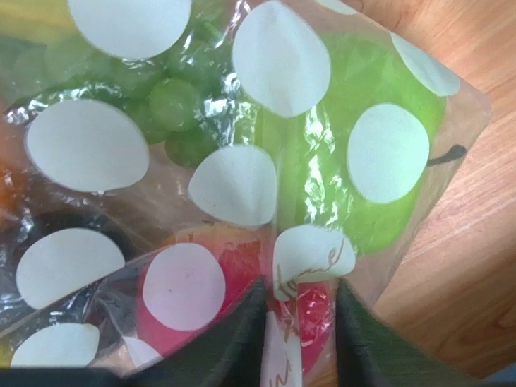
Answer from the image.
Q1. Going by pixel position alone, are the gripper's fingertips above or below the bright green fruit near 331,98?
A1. below

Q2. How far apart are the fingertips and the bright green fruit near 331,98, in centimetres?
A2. 6.0

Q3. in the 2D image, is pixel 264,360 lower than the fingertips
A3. yes

